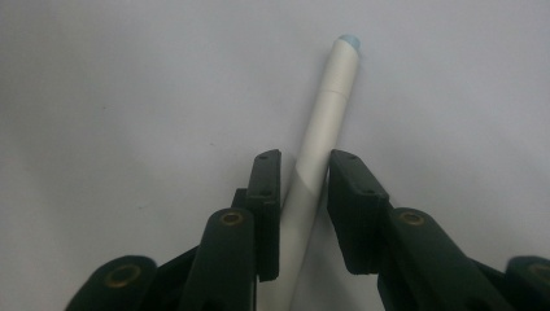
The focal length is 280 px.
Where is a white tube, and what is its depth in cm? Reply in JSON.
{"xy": [275, 292], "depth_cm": 8.7}
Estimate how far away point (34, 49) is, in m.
0.142
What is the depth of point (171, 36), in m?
0.139
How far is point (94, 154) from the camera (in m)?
0.125
